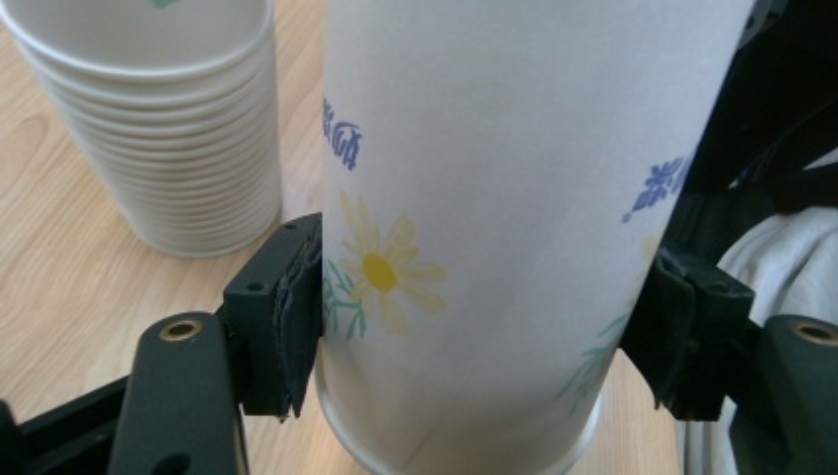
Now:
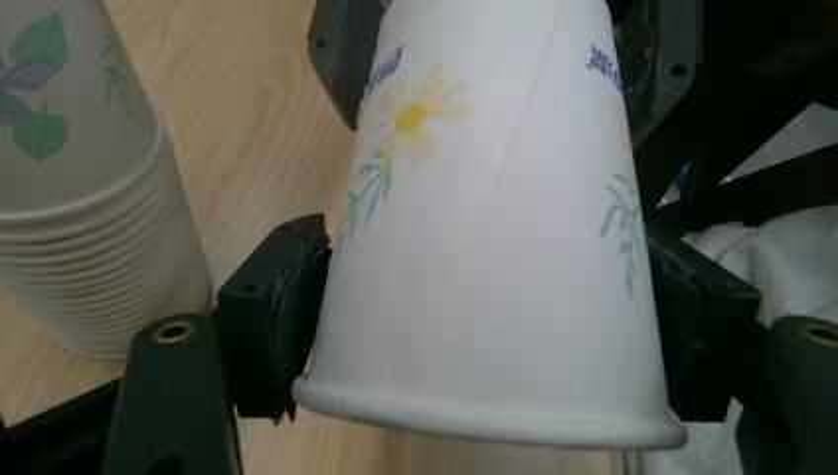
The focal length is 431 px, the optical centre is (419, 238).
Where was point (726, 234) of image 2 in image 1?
[829, 217]
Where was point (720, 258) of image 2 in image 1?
[822, 241]
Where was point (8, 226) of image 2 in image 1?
[116, 86]
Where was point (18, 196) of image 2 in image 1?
[131, 51]
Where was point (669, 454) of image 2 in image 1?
hidden
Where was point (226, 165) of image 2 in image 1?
[300, 81]
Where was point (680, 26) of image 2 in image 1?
moved
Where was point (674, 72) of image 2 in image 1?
moved
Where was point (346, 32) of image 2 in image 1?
moved
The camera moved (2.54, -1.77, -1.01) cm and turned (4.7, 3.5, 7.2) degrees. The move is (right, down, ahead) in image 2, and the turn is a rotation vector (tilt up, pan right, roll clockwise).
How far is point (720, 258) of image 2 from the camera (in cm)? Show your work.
Match in image 1: (822, 241)
Lens distortion: small
Corrected for the turn = (822, 241) rotated by (-4.7, -3.5, -7.2) degrees = (775, 229)
Parallax in x = 775 - 720 = 55 px
Pixels from centre = 775 - 419 = 356 px
Depth = (focal length * move right - pixels from centre * move ahead) / parallax = (431 * 2.54 - 356 * (-1.01)) / 55 = (1094.74 - (-359.56)) / 55 = 1454.3 / 55 = 26.4 cm
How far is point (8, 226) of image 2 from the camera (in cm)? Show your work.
Match in image 1: (116, 86)
Lens distortion: small
Corrected for the turn = (116, 86) rotated by (-4.7, -3.5, -7.2) degrees = (67, 160)
Parallax in y = 160 - 226 = -66 px
Pixels from centre = 160 - 238 = -78 px
Depth = (focal length * move down - pixels from centre * move ahead) / parallax = (431 * (-1.77) - (-78) * (-1.01)) / (-66) = (-762.87 - 78.78) / (-66) = -841.65 / (-66) = 12.8 cm
